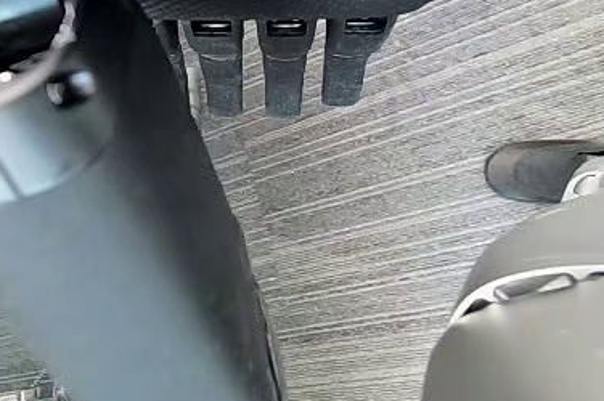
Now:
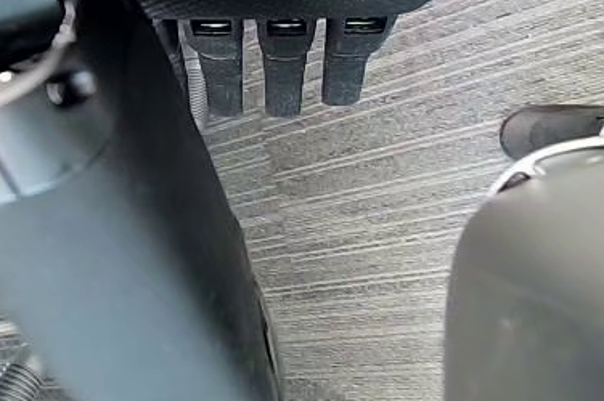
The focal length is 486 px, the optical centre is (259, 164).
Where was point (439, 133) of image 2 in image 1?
[425, 171]
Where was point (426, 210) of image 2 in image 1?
[417, 249]
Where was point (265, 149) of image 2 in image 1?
[255, 191]
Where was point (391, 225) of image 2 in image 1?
[383, 264]
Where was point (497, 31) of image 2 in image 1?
[475, 69]
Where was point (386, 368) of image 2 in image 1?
out of view
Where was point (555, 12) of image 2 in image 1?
[530, 49]
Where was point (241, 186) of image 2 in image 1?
hidden
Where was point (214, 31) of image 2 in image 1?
on the gripper
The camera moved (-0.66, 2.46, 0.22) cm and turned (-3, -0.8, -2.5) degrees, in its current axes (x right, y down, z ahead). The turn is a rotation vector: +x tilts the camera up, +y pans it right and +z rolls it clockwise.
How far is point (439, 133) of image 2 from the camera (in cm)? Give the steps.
Match in image 1: (425, 171)
Lens distortion: small
With the camera's turn undone = (425, 171) rotated by (3, 0.8, 2.5) degrees = (433, 153)
Disparity in y = 153 − 133 = 20 px
Pixels from centre = 153 − 164 = -11 px
Depth = (focal length × move down − pixels from centre × move ahead) ÷ disparity = (486 × 2.46 − (-11) × 0.22) ÷ 20 = (1195.56 − (-2.42)) ÷ 20 = 1197.98 ÷ 20 = 59.9 cm
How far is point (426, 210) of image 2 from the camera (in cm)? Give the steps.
Match in image 1: (417, 249)
Lens distortion: small
With the camera's turn undone = (417, 249) rotated by (3, 0.8, 2.5) degrees = (420, 230)
Disparity in y = 230 − 210 = 20 px
Pixels from centre = 230 − 164 = 66 px
Depth = (focal length × move down − pixels from centre × move ahead) ÷ disparity = (486 × 2.46 − 66 × 0.22) ÷ 20 = (1195.56 − 14.52) ÷ 20 = 1181.04 ÷ 20 = 59.1 cm
